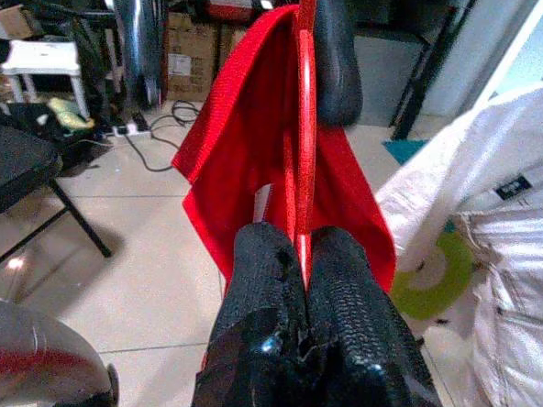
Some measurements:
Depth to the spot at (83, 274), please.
Maybe 108.7 centimeters.
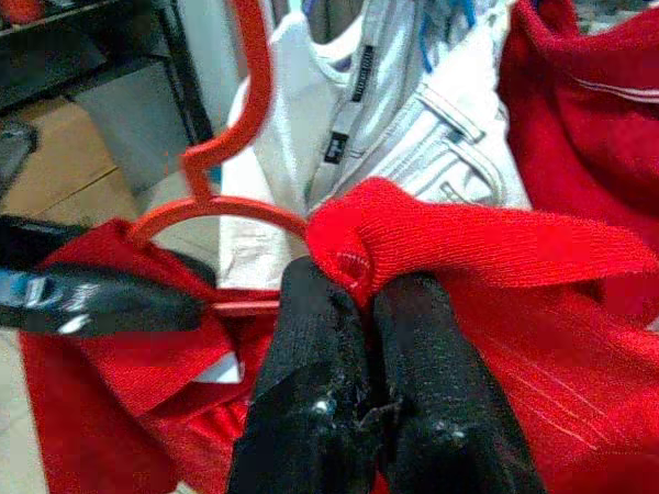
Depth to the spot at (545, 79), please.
Maybe 38.5 centimeters.
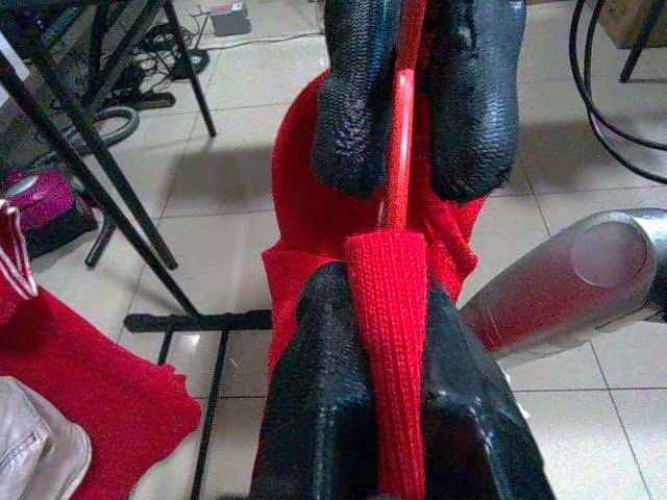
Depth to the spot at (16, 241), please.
Maybe 38.8 centimeters.
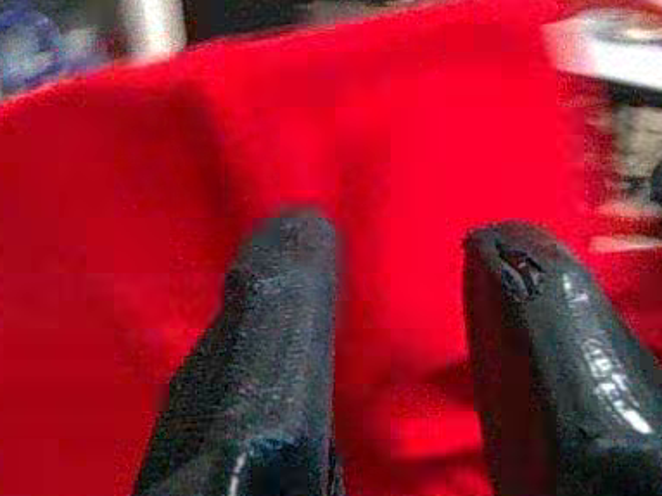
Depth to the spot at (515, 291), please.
Maybe 7.3 centimeters.
